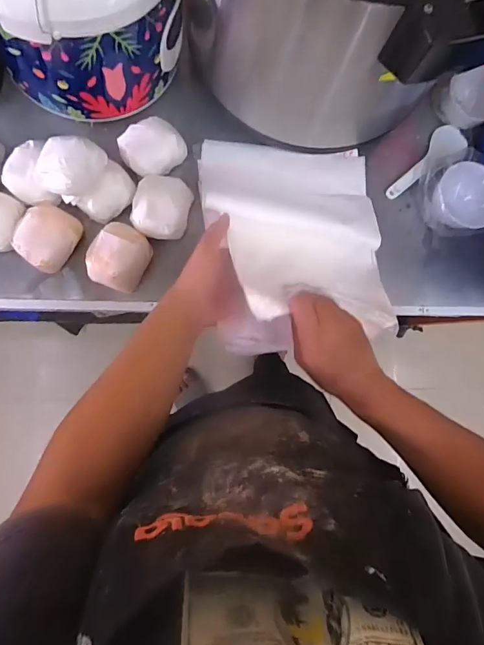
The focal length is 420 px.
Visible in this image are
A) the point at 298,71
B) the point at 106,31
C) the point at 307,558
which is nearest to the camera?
the point at 307,558

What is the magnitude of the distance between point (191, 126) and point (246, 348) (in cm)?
36.9

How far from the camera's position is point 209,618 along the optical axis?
23.5 centimetres

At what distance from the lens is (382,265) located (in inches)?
26.49

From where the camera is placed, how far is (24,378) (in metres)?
1.648

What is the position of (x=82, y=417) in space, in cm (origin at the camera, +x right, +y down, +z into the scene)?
(-14.3, 8.4, 37.9)

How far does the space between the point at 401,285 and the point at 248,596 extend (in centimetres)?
54.3

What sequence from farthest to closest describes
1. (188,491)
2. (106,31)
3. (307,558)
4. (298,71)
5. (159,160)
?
(159,160)
(298,71)
(106,31)
(188,491)
(307,558)

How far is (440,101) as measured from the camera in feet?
2.106

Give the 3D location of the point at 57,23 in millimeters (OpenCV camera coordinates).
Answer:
(-188, -305, 413)

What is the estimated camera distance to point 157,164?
0.590 metres

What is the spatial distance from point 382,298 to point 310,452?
271 mm

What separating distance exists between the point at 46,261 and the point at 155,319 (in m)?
0.204

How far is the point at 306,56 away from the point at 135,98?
0.768ft

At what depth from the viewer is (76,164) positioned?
19.81 inches

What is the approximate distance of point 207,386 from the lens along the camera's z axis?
139.2 centimetres

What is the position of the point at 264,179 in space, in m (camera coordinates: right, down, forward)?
(0.035, -0.229, 0.660)

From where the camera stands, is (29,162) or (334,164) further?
(334,164)

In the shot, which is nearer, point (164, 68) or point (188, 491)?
point (188, 491)

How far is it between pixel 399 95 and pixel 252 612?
2.045 feet

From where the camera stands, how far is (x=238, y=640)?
0.225 meters

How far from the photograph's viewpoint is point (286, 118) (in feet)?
1.940

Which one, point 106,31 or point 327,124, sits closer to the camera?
point 106,31
